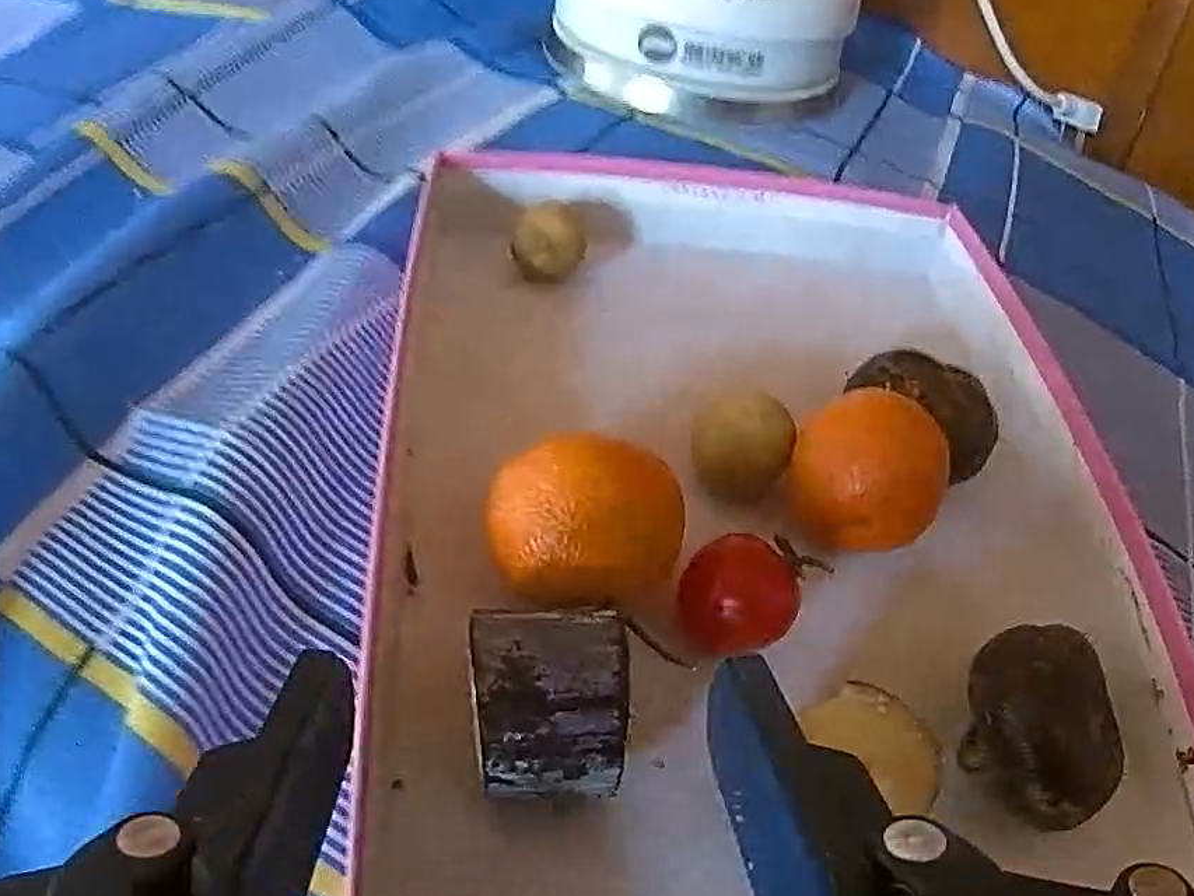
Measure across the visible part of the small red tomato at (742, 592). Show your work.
Actual span ≈ 2.7 cm
Endpoints: (676, 602), (799, 584)
Apparent span = √((799 − 676)² + (602 − 584)²) = 124 px
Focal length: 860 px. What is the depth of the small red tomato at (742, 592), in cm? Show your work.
Depth = focal length × actual span / apparent span = 860 × 2.7 / 124 = 18.7 cm
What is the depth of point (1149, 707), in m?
0.166
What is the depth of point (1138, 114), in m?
0.414
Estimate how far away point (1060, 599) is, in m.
0.201
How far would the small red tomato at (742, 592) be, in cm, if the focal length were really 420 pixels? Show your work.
Depth = focal length × actual span / apparent span = 420 × 2.7 / 124 = 9.1 cm
